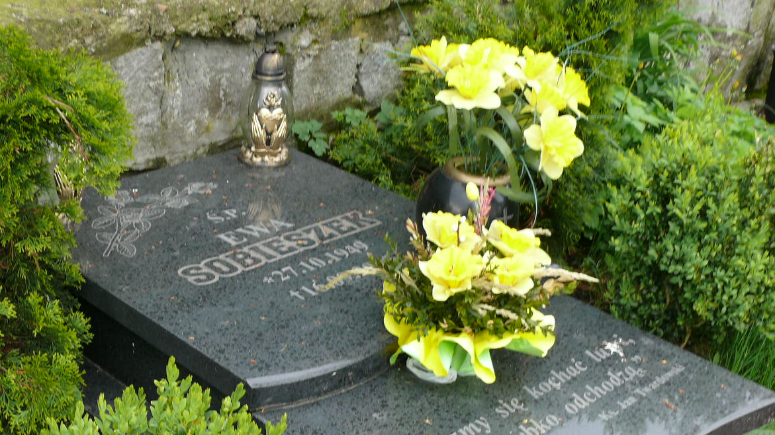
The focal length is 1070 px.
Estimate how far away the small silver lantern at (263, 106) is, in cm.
260.8
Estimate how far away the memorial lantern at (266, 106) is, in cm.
260.8
